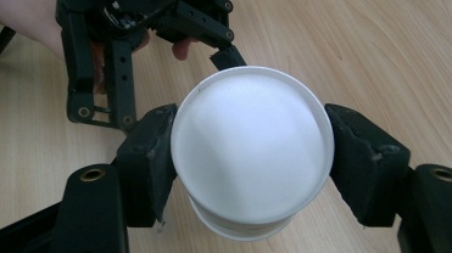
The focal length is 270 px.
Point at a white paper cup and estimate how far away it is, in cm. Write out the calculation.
Location: (252, 146)
Endpoints: (191, 91), (305, 205)
Size in pixels = √((305 − 191)² + (205 − 91)²) = 161 px
Actual size ≈ 5.0 cm
Distance from the camera = focal length × actual size ÷ size in pixels = 270 × 5.0 ÷ 161 = 8.4 cm
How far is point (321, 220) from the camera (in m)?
0.250
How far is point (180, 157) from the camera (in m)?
0.083
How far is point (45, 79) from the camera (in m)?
0.322
